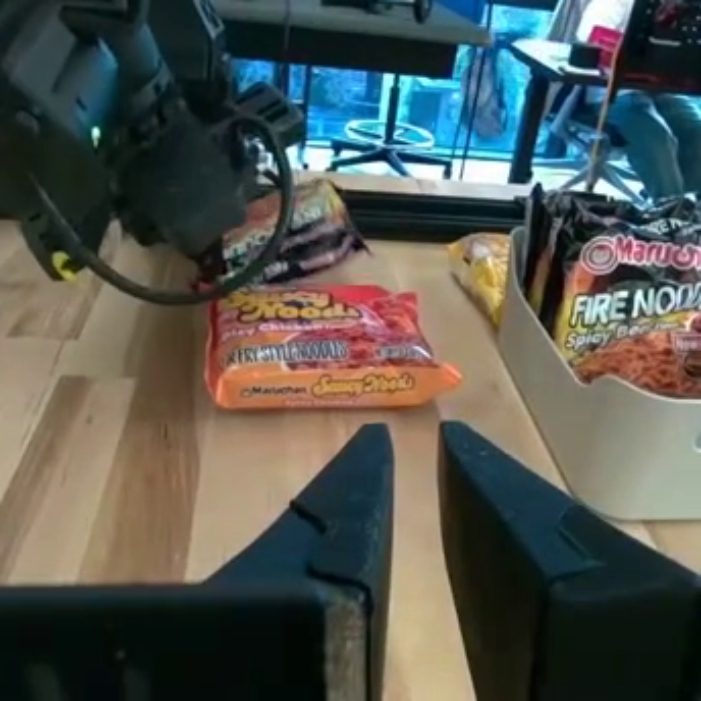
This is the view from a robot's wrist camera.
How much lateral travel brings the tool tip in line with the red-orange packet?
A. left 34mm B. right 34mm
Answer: A.
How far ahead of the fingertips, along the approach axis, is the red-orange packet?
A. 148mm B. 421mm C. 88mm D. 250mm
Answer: D.
